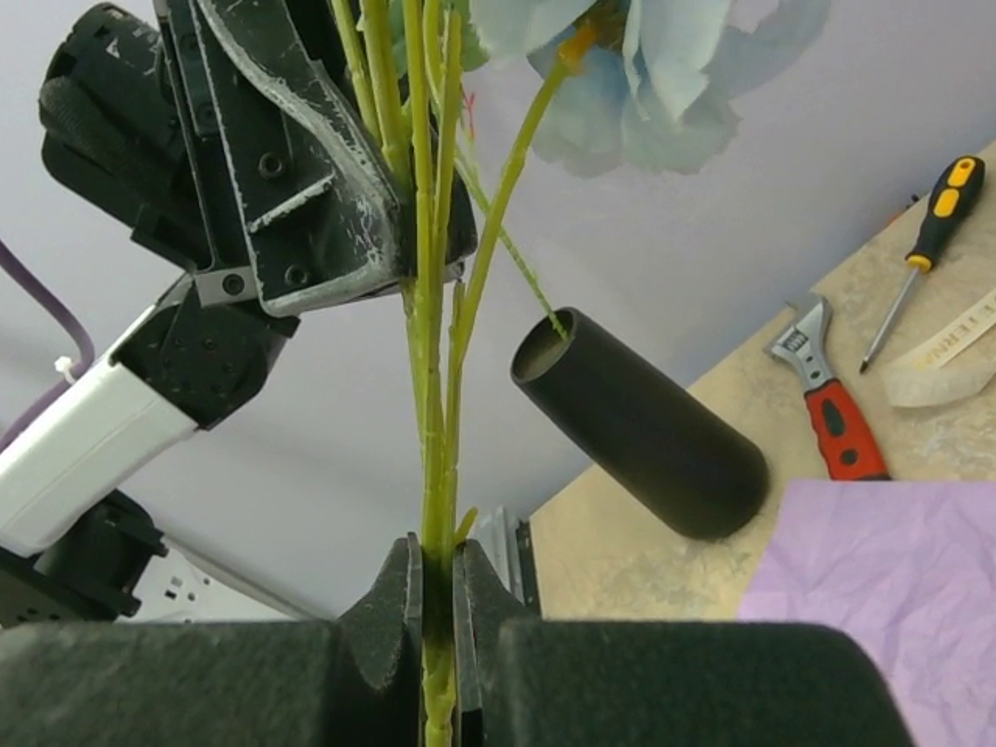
Which side of the frame, left or right, is free of the red-handled wrench seen at (x=848, y=447)?
[1] right
[2] left
=> [2] left
Which sideways error, right or left from the camera's view, does the gripper have when the red-handled wrench seen at (x=848, y=447) is the reference?
[1] right
[2] left
=> [2] left
